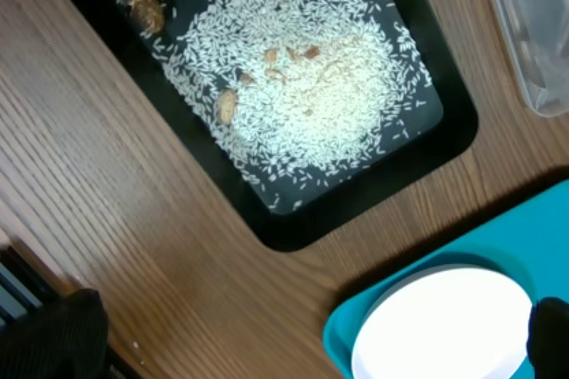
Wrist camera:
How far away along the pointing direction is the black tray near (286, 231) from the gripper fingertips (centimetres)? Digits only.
22.9
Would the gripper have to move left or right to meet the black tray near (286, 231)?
left
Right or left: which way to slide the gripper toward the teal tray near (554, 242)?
right
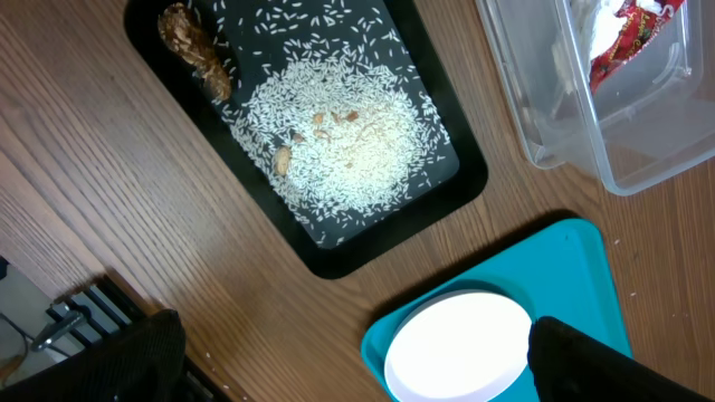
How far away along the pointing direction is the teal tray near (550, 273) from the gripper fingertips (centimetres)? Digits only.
28.1
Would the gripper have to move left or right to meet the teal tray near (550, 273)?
right
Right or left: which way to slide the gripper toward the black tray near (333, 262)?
left
